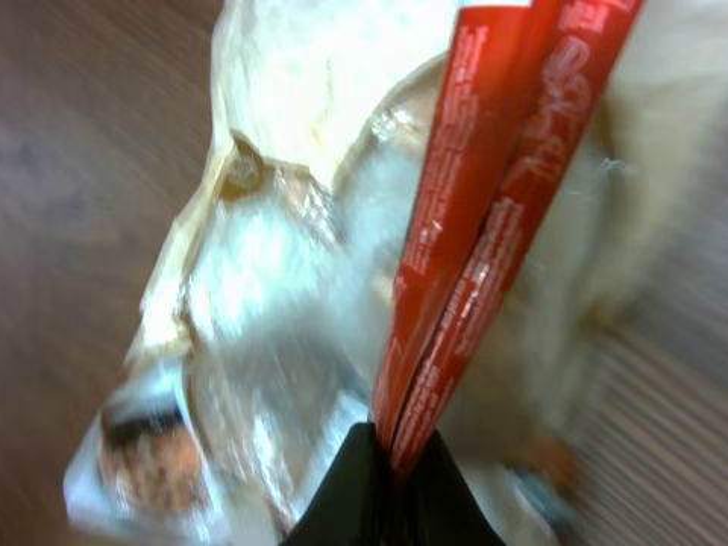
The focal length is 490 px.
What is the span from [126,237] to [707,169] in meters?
0.19

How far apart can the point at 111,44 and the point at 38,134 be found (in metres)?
0.05

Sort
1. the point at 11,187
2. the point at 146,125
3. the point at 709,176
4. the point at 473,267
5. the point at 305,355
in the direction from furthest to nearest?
1. the point at 11,187
2. the point at 146,125
3. the point at 305,355
4. the point at 709,176
5. the point at 473,267

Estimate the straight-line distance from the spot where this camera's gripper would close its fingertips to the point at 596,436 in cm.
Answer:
6.1

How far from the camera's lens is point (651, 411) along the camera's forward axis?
117mm

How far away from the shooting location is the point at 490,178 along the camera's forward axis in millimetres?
70

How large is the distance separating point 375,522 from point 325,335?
76 millimetres

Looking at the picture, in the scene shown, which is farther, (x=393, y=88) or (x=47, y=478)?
(x=47, y=478)

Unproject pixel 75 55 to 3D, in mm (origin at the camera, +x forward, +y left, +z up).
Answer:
(196, 110, 83)

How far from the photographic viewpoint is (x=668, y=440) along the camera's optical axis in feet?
0.38

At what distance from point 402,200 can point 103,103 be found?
0.443ft

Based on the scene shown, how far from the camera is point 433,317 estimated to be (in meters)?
0.07

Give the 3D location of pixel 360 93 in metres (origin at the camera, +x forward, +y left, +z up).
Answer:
(0.120, 0.001, 0.044)

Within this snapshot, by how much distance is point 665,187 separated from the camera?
0.11 metres

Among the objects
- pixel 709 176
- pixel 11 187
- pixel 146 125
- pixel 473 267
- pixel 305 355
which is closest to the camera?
pixel 473 267

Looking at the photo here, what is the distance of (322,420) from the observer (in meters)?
0.14

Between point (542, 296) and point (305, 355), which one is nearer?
point (542, 296)

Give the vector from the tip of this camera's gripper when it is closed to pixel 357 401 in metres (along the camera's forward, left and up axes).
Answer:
(0.044, 0.009, -0.001)

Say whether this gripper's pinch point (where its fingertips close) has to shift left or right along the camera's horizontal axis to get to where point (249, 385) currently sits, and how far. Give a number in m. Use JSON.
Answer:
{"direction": "left", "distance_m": 0.041}

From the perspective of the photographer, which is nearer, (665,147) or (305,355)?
(665,147)

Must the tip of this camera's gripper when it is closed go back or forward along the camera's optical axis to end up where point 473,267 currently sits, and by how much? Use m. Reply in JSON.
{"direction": "back", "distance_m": 0.022}

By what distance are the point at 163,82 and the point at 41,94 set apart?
66 millimetres

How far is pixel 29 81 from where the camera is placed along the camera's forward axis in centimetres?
20.9

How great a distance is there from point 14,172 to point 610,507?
255 mm

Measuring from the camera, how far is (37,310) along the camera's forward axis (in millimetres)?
221

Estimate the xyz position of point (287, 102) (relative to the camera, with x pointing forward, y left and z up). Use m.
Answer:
(0.131, 0.020, 0.045)

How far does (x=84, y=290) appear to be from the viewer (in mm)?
207
